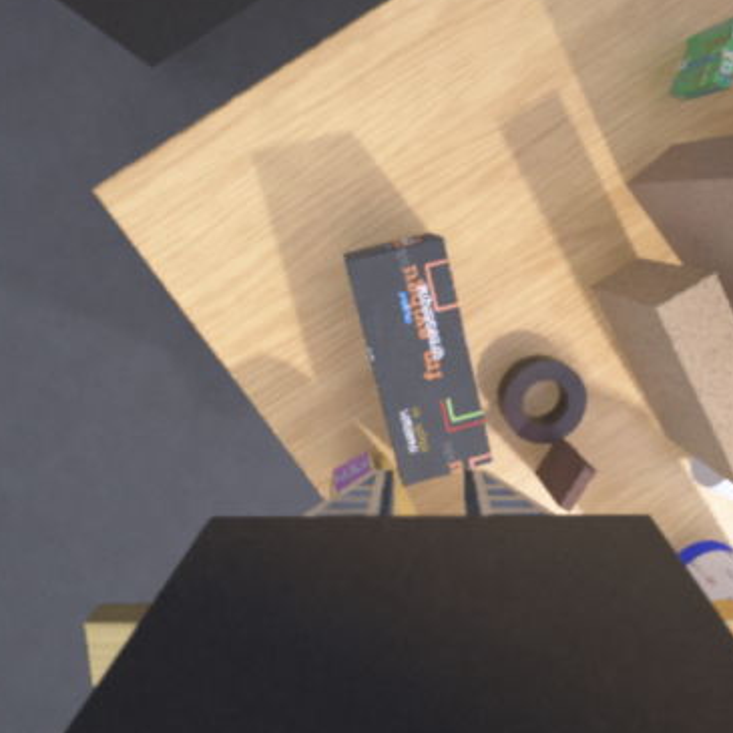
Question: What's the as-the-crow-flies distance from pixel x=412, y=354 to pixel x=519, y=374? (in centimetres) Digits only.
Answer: 8.7

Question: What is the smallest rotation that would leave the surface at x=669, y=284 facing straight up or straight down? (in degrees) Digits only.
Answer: 90

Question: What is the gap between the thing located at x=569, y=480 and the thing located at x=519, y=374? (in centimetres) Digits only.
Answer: 0.6

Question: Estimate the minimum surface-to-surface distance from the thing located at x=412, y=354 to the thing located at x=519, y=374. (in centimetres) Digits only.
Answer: 2.0

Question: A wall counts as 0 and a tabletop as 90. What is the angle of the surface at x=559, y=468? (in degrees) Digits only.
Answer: 0

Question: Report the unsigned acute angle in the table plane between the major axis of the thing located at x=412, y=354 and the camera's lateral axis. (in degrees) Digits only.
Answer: 76

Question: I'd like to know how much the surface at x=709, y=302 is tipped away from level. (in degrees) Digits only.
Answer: 0

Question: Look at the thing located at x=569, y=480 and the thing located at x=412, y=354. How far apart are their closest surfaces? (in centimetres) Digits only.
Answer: 5.5

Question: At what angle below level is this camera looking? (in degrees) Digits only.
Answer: 75

